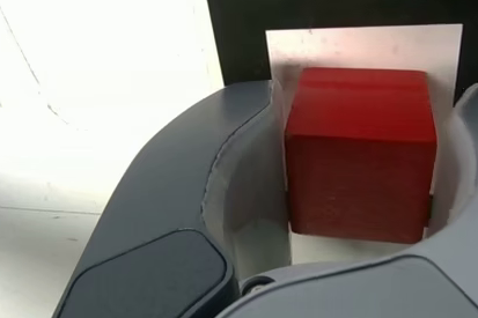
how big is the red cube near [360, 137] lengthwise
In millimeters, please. 54 millimeters
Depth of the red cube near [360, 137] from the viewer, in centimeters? 11.7 centimeters
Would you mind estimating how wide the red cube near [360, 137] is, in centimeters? 3.8 centimeters
